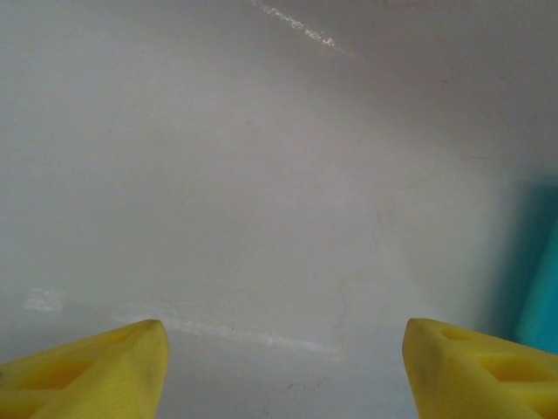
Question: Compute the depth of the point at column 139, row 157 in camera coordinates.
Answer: Roughly 138 mm from the viewpoint.

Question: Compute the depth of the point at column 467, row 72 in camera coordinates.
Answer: Roughly 183 mm from the viewpoint.

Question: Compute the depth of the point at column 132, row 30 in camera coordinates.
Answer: Roughly 131 mm from the viewpoint.

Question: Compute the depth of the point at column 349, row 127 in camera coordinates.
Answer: Roughly 166 mm from the viewpoint.

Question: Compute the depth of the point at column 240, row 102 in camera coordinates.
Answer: Roughly 148 mm from the viewpoint.

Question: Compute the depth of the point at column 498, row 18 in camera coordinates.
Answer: Roughly 185 mm from the viewpoint.

